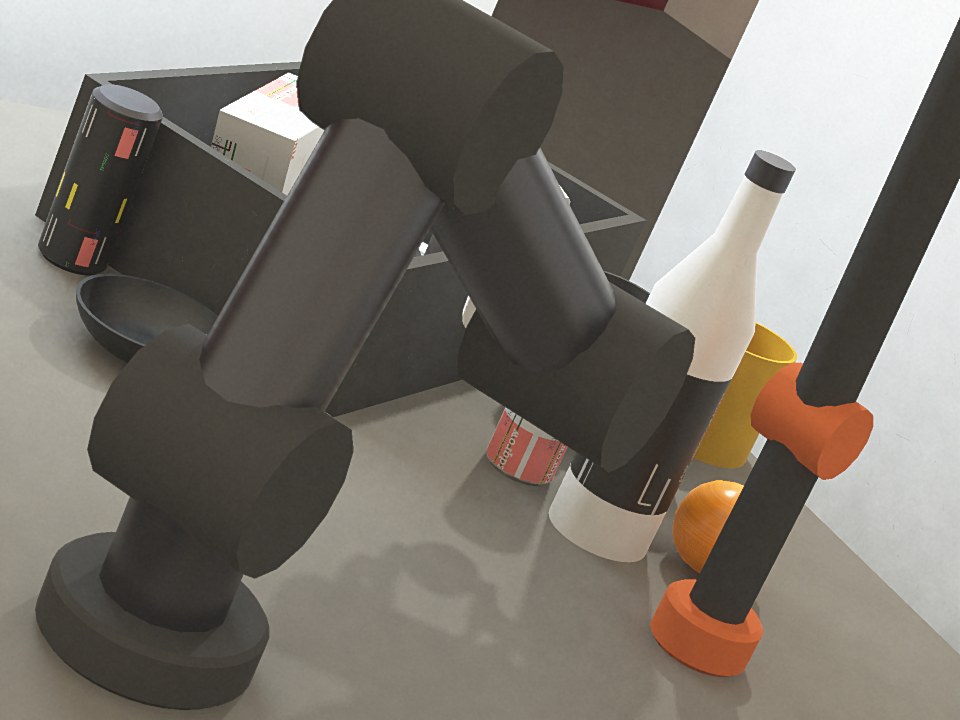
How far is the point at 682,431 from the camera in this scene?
163.3 cm

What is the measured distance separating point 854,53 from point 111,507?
1.061 metres

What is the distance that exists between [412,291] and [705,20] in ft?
16.457

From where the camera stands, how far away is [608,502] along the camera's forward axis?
1.652m

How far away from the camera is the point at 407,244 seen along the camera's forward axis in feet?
4.110

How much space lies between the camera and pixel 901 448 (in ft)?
7.081

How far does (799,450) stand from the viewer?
151.1 centimetres

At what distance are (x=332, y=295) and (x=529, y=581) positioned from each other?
1.340 feet

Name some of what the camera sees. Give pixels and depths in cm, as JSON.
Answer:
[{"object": "can", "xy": [100, 179], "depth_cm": 170.8}]

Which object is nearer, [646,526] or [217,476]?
[217,476]

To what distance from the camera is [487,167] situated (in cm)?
124.5

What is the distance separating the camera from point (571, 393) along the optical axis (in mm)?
1367

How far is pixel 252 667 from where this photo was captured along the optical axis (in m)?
1.308

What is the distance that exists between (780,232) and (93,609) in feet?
3.875

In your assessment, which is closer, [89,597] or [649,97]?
[89,597]

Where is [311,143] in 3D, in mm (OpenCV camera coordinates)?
(-129, -166, 1821)

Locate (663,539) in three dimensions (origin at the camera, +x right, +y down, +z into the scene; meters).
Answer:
(0.134, 0.131, 1.735)

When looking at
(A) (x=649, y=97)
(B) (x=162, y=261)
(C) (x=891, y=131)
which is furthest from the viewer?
(A) (x=649, y=97)
